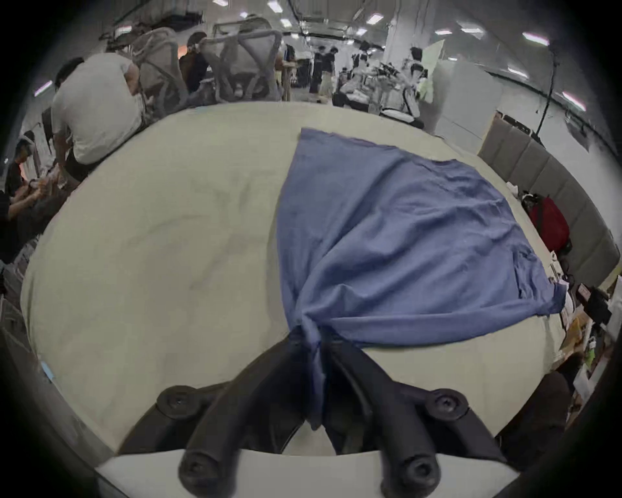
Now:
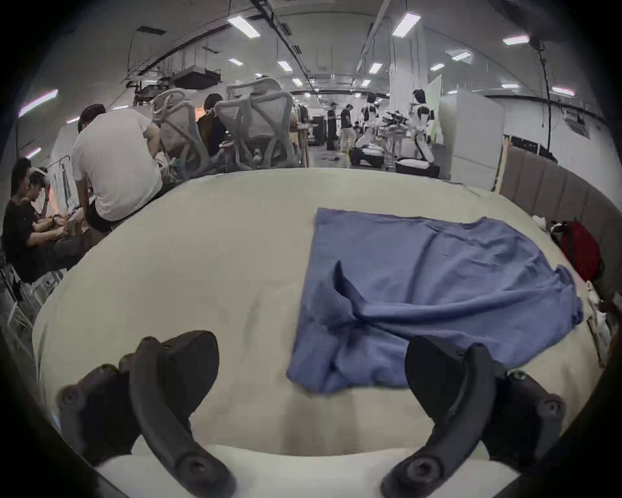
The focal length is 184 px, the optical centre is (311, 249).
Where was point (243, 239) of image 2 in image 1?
[232, 149]
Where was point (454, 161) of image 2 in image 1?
[440, 120]
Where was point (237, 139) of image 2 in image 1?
[219, 75]
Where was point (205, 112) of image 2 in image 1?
[188, 49]
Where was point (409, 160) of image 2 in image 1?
[394, 111]
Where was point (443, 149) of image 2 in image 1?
[431, 108]
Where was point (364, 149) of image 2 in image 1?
[349, 94]
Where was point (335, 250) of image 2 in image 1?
[316, 155]
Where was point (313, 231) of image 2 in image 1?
[295, 144]
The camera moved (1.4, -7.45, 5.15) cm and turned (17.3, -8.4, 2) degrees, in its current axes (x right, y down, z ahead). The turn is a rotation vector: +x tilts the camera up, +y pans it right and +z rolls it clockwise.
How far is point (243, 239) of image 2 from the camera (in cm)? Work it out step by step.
In image 1: (232, 149)
Lens distortion: too large to triangulate
Depth by eye: about 33.5 cm
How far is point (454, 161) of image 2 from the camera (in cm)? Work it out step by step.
In image 1: (440, 120)
Lens distortion: too large to triangulate
Depth by eye: about 216.6 cm
